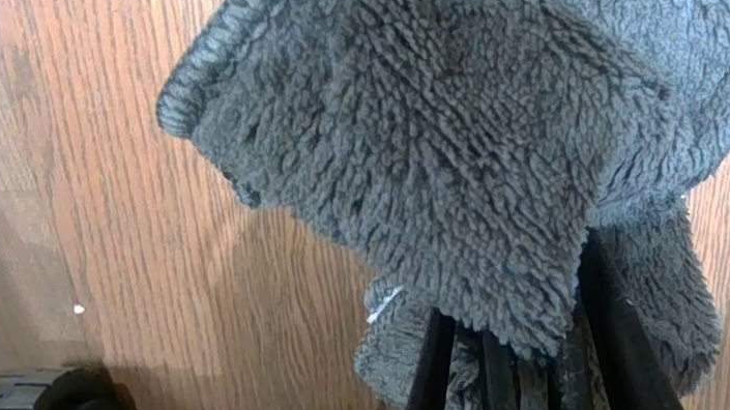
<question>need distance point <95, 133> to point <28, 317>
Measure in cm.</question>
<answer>Somewhere around 17.7cm.</answer>
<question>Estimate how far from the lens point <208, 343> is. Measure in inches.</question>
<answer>It's about 22.1in away.</answer>
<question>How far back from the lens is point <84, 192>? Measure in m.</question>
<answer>Depth: 0.530m.</answer>
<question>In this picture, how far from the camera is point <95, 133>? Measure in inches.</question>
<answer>It's roughly 20.1in from the lens.</answer>
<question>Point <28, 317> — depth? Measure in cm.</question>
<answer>Roughly 57.9cm from the viewpoint.</answer>
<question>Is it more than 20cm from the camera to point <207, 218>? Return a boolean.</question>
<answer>true</answer>
